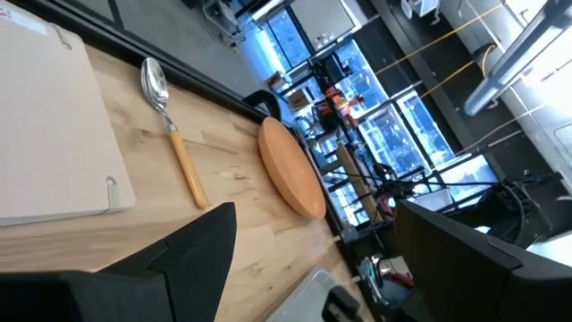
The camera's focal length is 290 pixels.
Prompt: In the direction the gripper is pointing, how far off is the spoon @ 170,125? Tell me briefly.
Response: 0.243 metres from the fingertips.

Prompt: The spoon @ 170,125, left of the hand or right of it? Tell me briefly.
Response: It's left for the spoon @ 170,125.

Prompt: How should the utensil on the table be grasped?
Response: Gently, by its handle.

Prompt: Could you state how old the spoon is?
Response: The age of the spoon cannot be determined from this photograph.

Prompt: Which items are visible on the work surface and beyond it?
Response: A spoon with a wooden handle, a white flat panel, a round orange-brown object and a clear container are on the wooden surface, with windows and assorted equipment beyond it.

